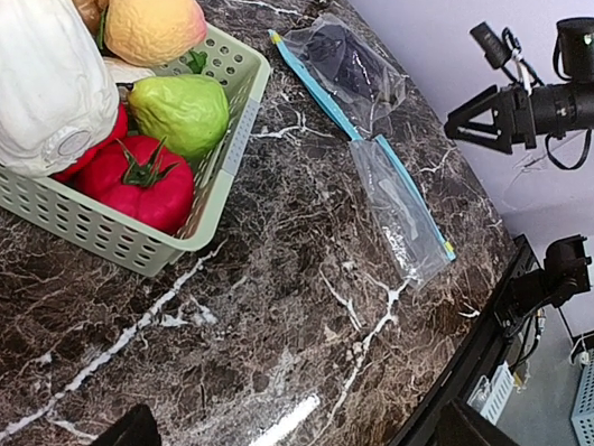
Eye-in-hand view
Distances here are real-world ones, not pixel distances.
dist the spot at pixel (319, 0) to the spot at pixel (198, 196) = 59.3 cm
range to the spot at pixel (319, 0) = 66.5 cm
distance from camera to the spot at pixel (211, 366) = 26.5 cm
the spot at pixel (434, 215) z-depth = 52.9 cm
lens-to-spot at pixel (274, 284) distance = 32.9 cm
